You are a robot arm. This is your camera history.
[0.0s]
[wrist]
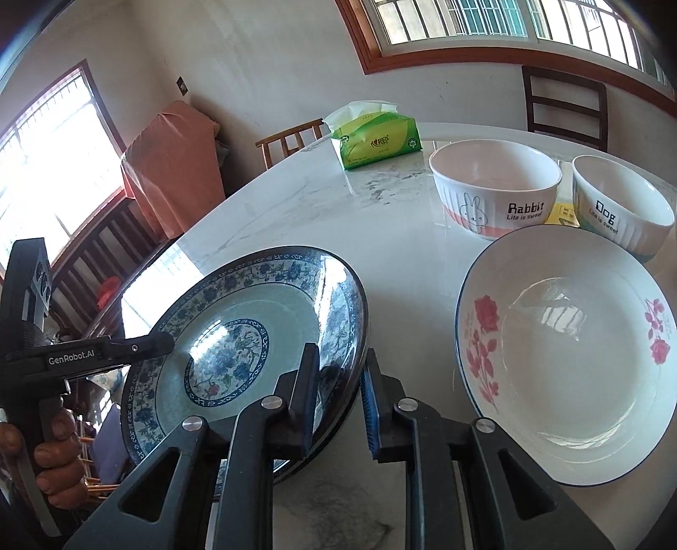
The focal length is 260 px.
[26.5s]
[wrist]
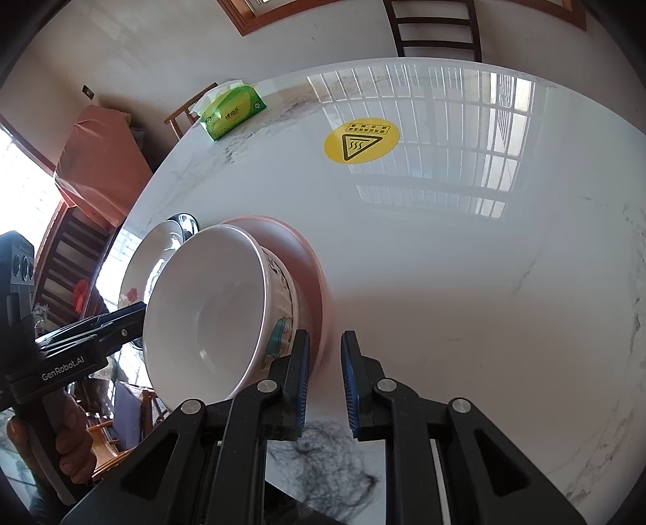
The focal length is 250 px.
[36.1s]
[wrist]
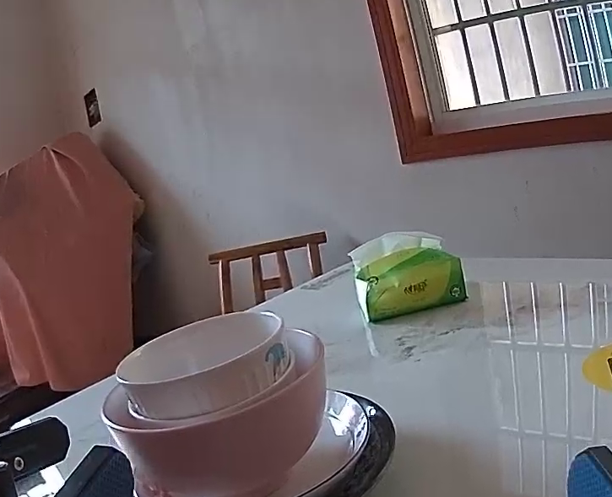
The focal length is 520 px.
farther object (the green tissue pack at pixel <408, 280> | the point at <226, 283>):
The point at <226, 283>
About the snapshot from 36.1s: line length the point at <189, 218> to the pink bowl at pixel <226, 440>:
79.6 in
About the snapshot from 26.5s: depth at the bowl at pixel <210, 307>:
6.6 in
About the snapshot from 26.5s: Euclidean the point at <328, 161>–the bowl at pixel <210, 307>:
8.2 in
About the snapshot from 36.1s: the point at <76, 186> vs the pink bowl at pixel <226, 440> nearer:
The pink bowl at pixel <226, 440>
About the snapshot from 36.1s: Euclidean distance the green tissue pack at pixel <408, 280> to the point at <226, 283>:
45.0 in
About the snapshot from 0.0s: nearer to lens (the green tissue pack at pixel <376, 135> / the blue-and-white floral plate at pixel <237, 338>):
The blue-and-white floral plate
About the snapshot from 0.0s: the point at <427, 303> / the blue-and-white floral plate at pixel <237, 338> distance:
5.3 in
